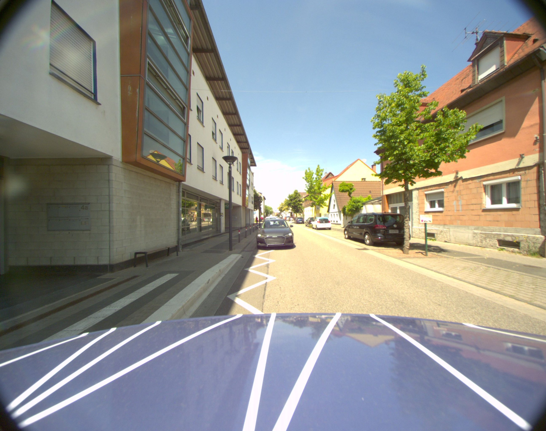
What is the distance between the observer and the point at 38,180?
4912mm

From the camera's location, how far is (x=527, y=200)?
7020 mm

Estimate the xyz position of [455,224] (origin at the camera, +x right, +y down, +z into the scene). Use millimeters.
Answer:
(9253, 364, 9760)

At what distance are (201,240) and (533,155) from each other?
15104mm

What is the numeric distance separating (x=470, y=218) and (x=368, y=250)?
5.02m

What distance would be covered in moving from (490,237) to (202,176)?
14.2 metres

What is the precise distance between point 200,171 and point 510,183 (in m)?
14.2

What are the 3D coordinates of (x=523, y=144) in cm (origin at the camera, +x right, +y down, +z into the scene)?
(921, -272, 709)

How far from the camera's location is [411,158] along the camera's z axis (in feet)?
24.6

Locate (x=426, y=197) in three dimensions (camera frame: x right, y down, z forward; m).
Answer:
(9.27, -1.19, 11.65)

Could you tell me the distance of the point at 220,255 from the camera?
334 inches

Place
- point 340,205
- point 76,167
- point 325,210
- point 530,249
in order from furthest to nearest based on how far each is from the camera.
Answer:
point 325,210 > point 340,205 > point 530,249 > point 76,167

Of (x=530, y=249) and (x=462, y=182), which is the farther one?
(x=462, y=182)

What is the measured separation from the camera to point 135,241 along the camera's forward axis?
5.82 meters

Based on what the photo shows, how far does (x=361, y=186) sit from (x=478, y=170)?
20258 millimetres

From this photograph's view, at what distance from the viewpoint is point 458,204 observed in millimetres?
9597

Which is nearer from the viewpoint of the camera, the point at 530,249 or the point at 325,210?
the point at 530,249

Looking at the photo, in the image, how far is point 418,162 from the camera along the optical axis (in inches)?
281

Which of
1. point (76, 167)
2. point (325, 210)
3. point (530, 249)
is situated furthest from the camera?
point (325, 210)

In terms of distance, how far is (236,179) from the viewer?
21048 mm

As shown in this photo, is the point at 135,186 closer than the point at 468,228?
Yes

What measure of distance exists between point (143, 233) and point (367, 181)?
30.1 m

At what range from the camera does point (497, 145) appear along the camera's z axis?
7885 mm
